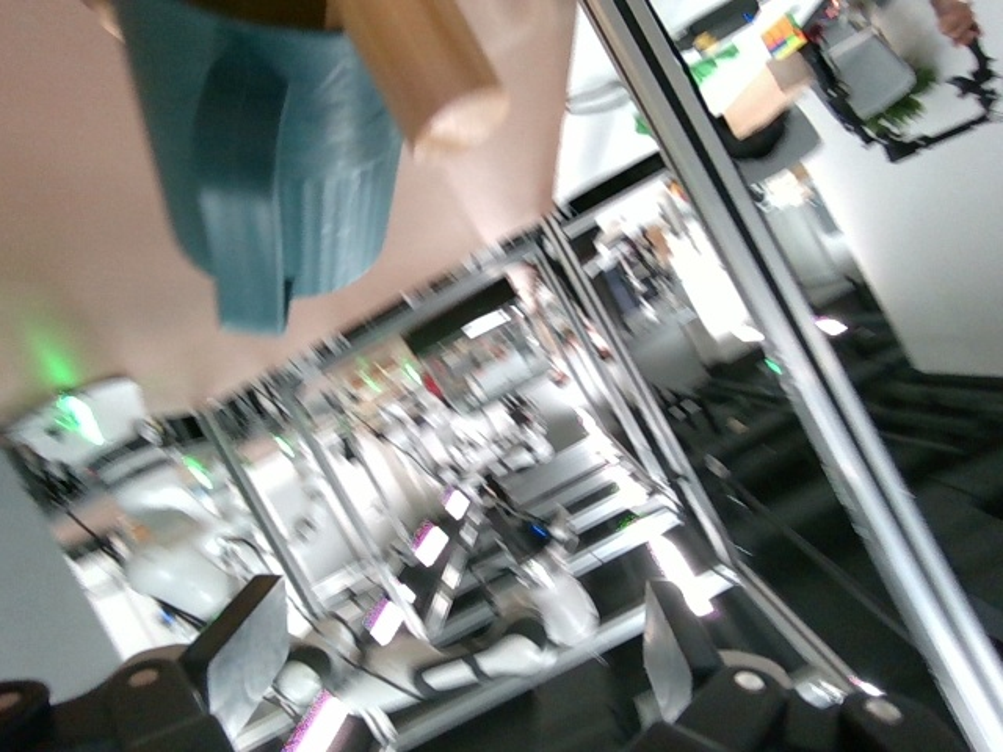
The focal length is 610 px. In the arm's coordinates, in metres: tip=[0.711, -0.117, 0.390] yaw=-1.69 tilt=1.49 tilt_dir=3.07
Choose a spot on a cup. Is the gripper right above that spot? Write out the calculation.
Cup: pixel (268, 157)
Where the gripper would land: (260, 254)
Error right in the image ~ 0.018 m
Error up in the image ~ 0.021 m
Image right, in the arm's axes = (cos(yaw), sin(yaw)) = (cos(-1.69), sin(-1.69)) = (-0.119, -0.993)
Image up, in the arm's axes = (-sin(yaw), cos(yaw)) = (0.993, -0.119)
Move = error right * image right + error up * image up = 0.018 * (-0.119, -0.993) + 0.021 * (0.993, -0.119) = (0.019, -0.020) m
Goal = tip + move = (0.711, -0.117) + (0.019, -0.020) = (0.730, -0.137) m
Length of the move = sqrt(0.019**2 + (-0.020)**2) = 0.028 m
Lined up (within 0.02 m)? 0.028 >= 0.02, so no
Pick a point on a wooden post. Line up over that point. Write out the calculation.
Wooden post: pixel (425, 71)
Where the gripper would land: (260, 254)
Error right in the image ~ 0.057 m
Error up in the image ~ 0.046 m
Image right, in the arm's axes = (cos(yaw), sin(yaw)) = (cos(-1.69), sin(-1.69)) = (-0.119, -0.993)
Image up, in the arm's axes = (-sin(yaw), cos(yaw)) = (0.993, -0.119)
Move = error right * image right + error up * image up = 0.057 * (-0.119, -0.993) + 0.046 * (0.993, -0.119) = (0.039, -0.062) m
Goal = tip + move = (0.711, -0.117) + (0.039, -0.062) = (0.750, -0.179) m
Length of the move = sqrt(0.039**2 + (-0.062)**2) = 0.073 m
Already lined up (within 0.02 m)? 0.073 >= 0.02, so no
